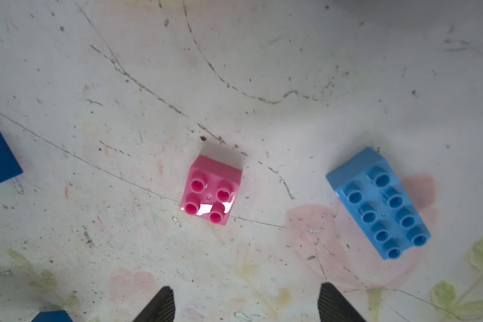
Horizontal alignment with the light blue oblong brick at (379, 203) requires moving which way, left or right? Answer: Right
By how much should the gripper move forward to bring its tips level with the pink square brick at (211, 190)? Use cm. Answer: 5.3 centimetres
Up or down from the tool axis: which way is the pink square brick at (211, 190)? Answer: Up
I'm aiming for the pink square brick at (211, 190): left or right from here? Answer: Left
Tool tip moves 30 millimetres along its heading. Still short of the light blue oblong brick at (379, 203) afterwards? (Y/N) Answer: Y
